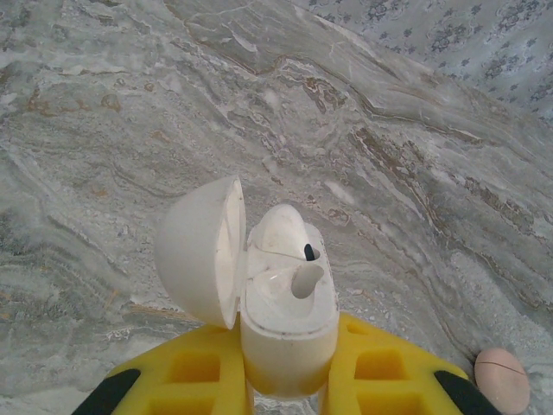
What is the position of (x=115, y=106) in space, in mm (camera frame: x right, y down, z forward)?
(-123, -76, 251)

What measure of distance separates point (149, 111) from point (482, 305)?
0.352 m

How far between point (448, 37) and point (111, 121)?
47.4cm

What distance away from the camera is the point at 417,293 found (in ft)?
0.986

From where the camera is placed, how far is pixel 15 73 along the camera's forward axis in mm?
230

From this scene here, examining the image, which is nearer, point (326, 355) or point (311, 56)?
point (326, 355)

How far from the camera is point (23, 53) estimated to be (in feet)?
0.782

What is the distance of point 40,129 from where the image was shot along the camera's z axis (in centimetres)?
22.1

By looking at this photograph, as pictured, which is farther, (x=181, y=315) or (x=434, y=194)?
(x=434, y=194)

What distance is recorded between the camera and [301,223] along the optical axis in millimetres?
86

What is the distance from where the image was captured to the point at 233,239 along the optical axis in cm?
7.3

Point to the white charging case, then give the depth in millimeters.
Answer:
[284, 324], 61 millimeters

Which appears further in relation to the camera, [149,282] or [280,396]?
[149,282]

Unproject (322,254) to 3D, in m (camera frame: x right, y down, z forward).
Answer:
(0.010, 0.011, 0.081)

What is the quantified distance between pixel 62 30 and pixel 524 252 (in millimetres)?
514

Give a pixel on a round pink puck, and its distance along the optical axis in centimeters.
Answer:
(502,380), 27.3 centimeters

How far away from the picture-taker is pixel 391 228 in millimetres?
320

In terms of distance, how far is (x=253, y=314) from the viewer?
0.063 meters

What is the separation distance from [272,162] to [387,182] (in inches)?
5.03
